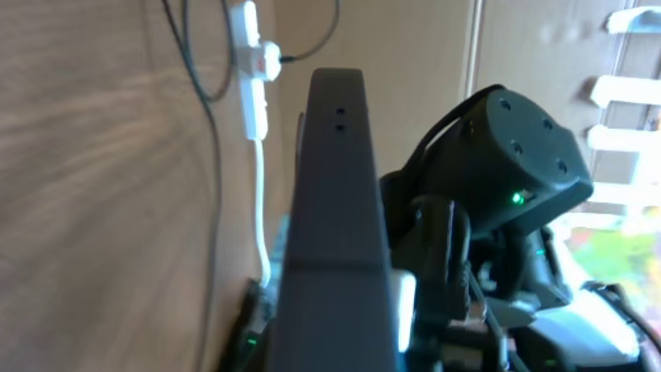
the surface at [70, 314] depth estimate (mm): 236
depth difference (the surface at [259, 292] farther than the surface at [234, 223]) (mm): 94
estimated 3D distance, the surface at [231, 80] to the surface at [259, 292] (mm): 348
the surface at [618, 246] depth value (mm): 1102
